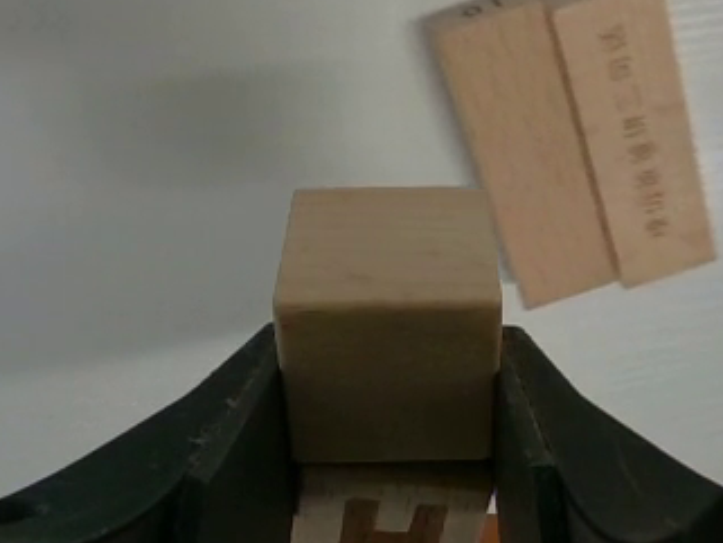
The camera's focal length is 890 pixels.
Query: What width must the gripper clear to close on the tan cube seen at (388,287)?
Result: Close to 2.8 centimetres.
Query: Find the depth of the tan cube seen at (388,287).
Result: Roughly 11.3 centimetres.
